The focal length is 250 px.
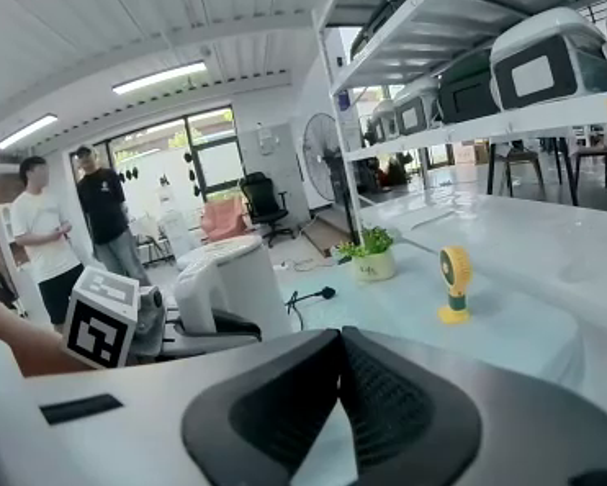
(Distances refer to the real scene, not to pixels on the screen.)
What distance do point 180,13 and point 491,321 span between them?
11.058 ft

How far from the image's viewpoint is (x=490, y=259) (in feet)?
1.90

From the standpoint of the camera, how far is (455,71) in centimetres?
62.3

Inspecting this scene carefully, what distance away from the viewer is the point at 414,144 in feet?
2.47

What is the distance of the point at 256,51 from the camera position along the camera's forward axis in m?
3.08

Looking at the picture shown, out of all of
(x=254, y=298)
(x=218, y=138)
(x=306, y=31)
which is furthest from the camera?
(x=218, y=138)

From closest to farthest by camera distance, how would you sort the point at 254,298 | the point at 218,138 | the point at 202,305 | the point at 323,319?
the point at 202,305 → the point at 254,298 → the point at 323,319 → the point at 218,138

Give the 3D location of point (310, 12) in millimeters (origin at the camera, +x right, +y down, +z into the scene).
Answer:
(-29, -2798, 2273)

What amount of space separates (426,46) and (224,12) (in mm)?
2497

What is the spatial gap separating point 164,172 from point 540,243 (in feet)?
16.15

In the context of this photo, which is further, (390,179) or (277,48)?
(390,179)

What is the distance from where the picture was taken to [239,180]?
4.17 m

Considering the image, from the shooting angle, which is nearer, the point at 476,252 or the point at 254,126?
the point at 476,252

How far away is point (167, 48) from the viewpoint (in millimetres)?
2181

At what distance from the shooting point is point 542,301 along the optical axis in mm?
360

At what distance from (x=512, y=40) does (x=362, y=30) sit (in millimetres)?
911

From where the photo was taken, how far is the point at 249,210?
161.68 inches

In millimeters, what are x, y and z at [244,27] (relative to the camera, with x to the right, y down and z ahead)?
(-785, -2447, 2236)

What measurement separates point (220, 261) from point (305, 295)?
42.9 cm

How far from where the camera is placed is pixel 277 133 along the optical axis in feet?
13.54

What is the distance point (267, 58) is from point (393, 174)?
320.1 centimetres

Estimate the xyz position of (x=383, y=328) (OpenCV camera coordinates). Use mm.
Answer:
(162, 181, 490)
